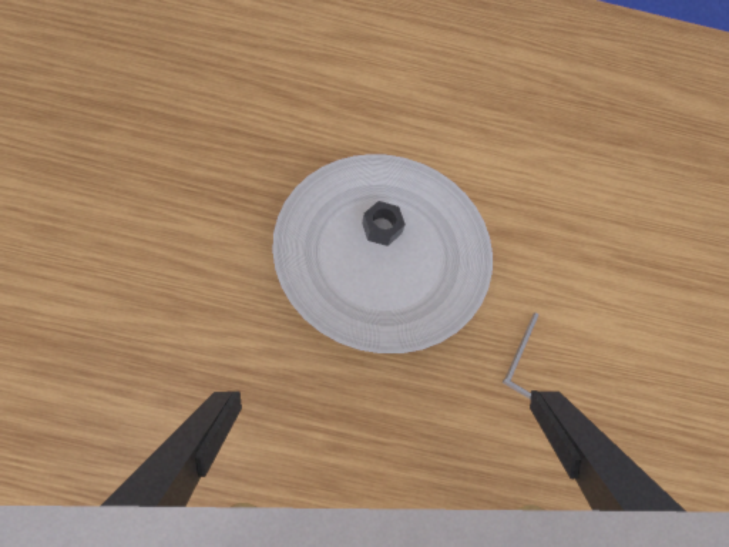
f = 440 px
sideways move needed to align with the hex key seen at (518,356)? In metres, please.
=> Probably 0.112 metres right.
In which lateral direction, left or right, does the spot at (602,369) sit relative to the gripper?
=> The spot at (602,369)? right.
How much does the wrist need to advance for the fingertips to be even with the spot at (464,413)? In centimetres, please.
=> Around 19.4 centimetres to go.
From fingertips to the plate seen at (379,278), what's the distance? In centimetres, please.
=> It's 25.5 centimetres.
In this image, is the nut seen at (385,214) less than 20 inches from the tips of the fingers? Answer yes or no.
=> yes
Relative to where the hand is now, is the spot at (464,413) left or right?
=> The spot at (464,413)? right.
